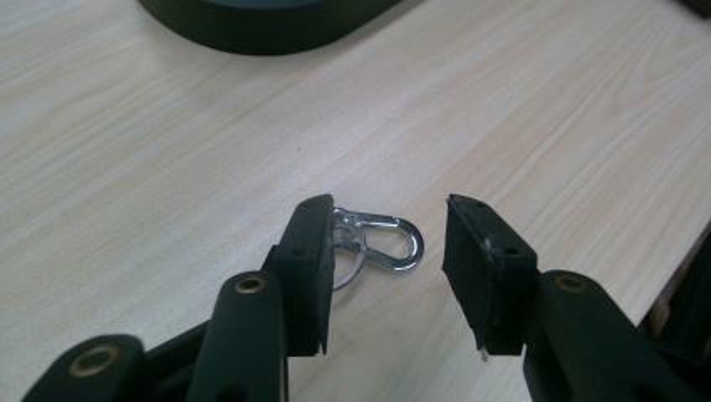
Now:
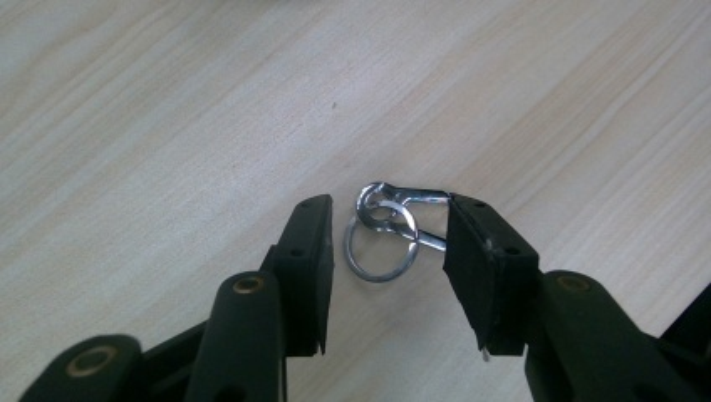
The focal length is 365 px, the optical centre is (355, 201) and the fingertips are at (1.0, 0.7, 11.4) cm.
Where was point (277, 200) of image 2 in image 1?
[244, 223]
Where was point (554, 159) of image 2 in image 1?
[490, 195]
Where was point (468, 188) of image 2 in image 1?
[416, 217]
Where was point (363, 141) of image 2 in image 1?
[323, 177]
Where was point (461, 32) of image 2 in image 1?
[405, 98]
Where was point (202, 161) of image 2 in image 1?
[181, 190]
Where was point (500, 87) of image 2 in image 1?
[439, 138]
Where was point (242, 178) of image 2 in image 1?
[215, 204]
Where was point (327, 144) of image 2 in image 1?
[292, 179]
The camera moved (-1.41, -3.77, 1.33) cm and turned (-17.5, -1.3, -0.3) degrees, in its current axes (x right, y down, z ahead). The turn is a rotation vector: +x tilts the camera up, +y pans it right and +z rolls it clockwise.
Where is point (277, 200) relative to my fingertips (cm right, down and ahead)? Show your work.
Same point in image 1: (244, 223)
Lens distortion: small
Corrected for the turn = (244, 223) rotated by (17.5, 1.3, 0.3) degrees = (250, 109)
Shift in y = 109 − 200 = -91 px
Pixels from centre = 109 − 201 = -92 px
Depth = (focal length × move down − pixels from centre × move ahead) ÷ shift = (365 × (-3.77) − (-92) × 1.33) ÷ (-91) = (-1376.05 − (-122.36)) ÷ (-91) = -1253.69 ÷ (-91) = 13.8 cm
Right of the camera = (x − centre x) × depth ÷ focal length = (277 − 355) × 13.8 ÷ 365 = -2.9 cm
Down from the camera = (y − centre y) × depth ÷ focal length = (200 − 201) × 13.8 ÷ 365 = 0.0 cm
From the fingertips = (right, down, depth) − fingertips = (-2.9, 0.0, 13.8) − (1.0, 0.7, 11.4) = (-3.9, -0.7, 2.4) cm
Is that point where the fingertips would close? no
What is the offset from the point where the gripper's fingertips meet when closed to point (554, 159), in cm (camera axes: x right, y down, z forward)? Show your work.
Same point in image 1: (490, 195)
Lens distortion: small
Corrected for the turn = (490, 195) rotated by (17.5, 1.3, 0.3) degrees = (507, 79)
Shift in y = 79 − 159 = -80 px
Pixels from centre = 79 − 201 = -122 px
Depth = (focal length × move down − pixels from centre × move ahead) ÷ shift = (365 × (-3.77) − (-122) × 1.33) ÷ (-80) = (-1376.05 − (-162.26)) ÷ (-80) = -1213.79 ÷ (-80) = 15.2 cm
Right of the camera = (x − centre x) × depth ÷ focal length = (554 − 355) × 15.2 ÷ 365 = 8.3 cm
Down from the camera = (y − centre y) × depth ÷ focal length = (159 − 201) × 15.2 ÷ 365 = -1.7 cm
From the fingertips = (right, down, depth) − fingertips = (8.3, -1.7, 15.2) − (1.0, 0.7, 11.4) = (7.3, -2.4, 3.8) cm
Is that point where the fingertips would close? no
